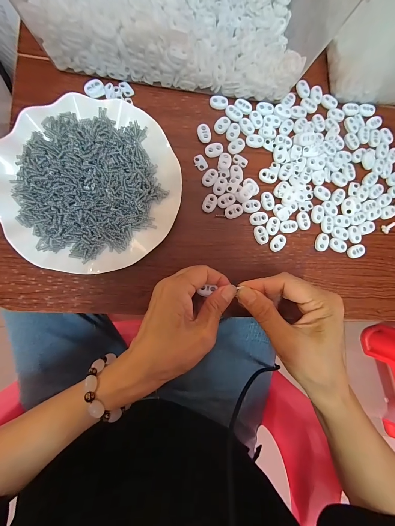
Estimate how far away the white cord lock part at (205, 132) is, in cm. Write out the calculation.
Edges: (202, 123), (206, 144)
Actual size ≈ 2.5 cm
Size in pixels = √((206 - 202)² + (144 - 123)²) = 21 px
Focal length ≈ 240 px
Distance = focal length × actual size / size in pixels = 240 × 2.5 / 21 = 28.6 cm
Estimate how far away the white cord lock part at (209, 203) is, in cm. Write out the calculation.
Edges: (209, 193), (209, 213)
Actual size ≈ 2.3 cm
Size in pixels = 213 - 193 = 20 px
Distance = focal length × actual size / size in pixels = 240 × 2.3 / 20 = 27.6 cm
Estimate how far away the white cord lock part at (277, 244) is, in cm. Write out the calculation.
Edges: (284, 236), (271, 250)
Actual size ≈ 2.4 cm
Size in pixels = √((284 - 271)² + (250 - 236)²) = 19 px
Distance = focal length × actual size / size in pixels = 240 × 2.4 / 19 = 30.3 cm
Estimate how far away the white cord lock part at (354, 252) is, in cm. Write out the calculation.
Edges: (346, 251), (365, 251)
Actual size ≈ 2.4 cm
Size in pixels = 365 - 346 = 19 px
Distance = focal length × actual size / size in pixels = 240 × 2.4 / 19 = 30.3 cm
